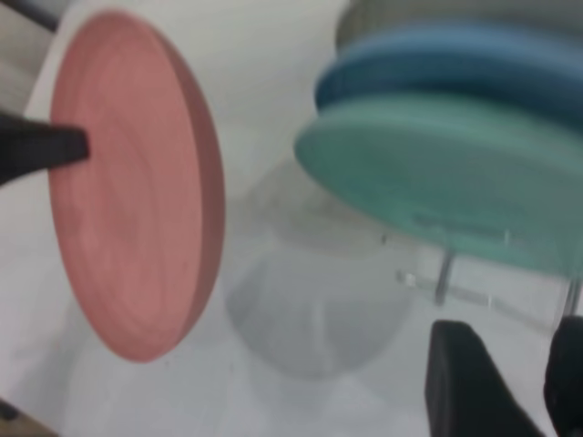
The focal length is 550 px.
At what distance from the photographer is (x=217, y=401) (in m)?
0.494

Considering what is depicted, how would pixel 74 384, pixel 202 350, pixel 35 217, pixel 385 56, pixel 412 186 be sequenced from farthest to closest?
1. pixel 35 217
2. pixel 74 384
3. pixel 202 350
4. pixel 412 186
5. pixel 385 56

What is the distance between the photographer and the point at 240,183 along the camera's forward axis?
21.99 inches

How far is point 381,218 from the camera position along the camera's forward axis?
379 mm

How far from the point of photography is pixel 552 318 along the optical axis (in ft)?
1.172

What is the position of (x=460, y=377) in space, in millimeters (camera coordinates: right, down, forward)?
(31, 27, 99)

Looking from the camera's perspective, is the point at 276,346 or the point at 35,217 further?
the point at 35,217

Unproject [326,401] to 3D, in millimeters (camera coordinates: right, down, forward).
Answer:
(31, 139, 433)

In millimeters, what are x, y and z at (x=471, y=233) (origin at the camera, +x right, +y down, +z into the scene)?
(112, 6, 337)

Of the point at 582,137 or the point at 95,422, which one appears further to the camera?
the point at 95,422

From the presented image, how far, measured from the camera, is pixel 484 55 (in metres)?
0.214

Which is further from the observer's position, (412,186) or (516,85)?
(412,186)

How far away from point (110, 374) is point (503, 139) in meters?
0.502

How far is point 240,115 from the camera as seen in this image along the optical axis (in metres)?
0.589

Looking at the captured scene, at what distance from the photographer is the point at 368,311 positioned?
43.4cm

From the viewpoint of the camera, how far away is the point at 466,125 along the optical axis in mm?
208

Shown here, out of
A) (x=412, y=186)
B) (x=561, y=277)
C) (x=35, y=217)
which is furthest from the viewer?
(x=35, y=217)

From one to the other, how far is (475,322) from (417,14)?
0.702 feet

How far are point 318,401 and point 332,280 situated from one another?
0.097m

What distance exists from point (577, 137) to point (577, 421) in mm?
130

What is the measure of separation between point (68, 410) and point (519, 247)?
1.661 ft

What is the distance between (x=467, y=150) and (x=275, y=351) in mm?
301

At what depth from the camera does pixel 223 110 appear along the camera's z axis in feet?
1.994
